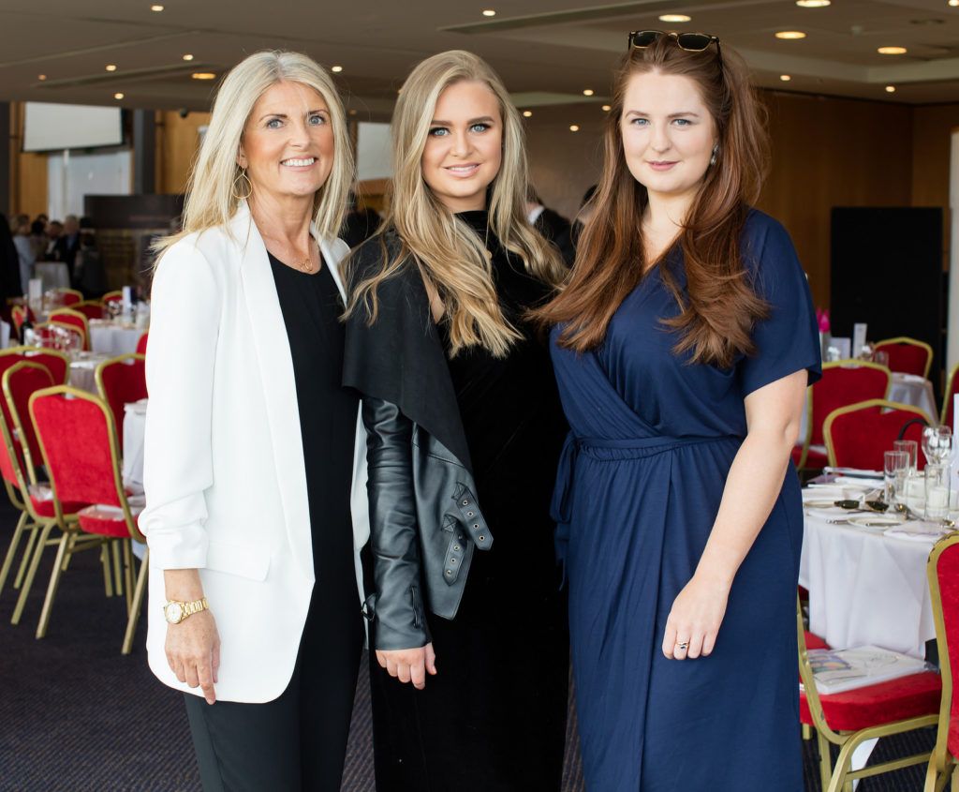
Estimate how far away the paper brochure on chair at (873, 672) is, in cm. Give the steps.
Edge pixels: (812, 673), (926, 665)
Actual span ≈ 30.9 cm
Span in pixels = sqrt((926 - 812)^2 + (673 - 665)^2) = 114 px
Focal length ≈ 1230 px
Distance = focal length * actual span / span in pixels = 1230 * 30.9 / 114 = 333.4 cm
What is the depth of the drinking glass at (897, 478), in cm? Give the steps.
Edge pixels: (894, 450), (894, 507)
Actual span ≈ 18.1 cm
Span in pixels = 507 - 450 = 57 px
Distance = focal length * actual span / span in pixels = 1230 * 18.1 / 57 = 390.6 cm
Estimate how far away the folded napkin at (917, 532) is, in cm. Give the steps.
Edge pixels: (883, 534), (950, 530)
Actual span ≈ 19.4 cm
Span in pixels = sqrt((950 - 883)^2 + (534 - 530)^2) = 67 px
Distance = focal length * actual span / span in pixels = 1230 * 19.4 / 67 = 356.1 cm
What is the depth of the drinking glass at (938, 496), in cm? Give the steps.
Edge pixels: (935, 465), (935, 520)
Actual span ≈ 16.7 cm
Span in pixels = 520 - 465 = 55 px
Distance = focal length * actual span / span in pixels = 1230 * 16.7 / 55 = 373.5 cm
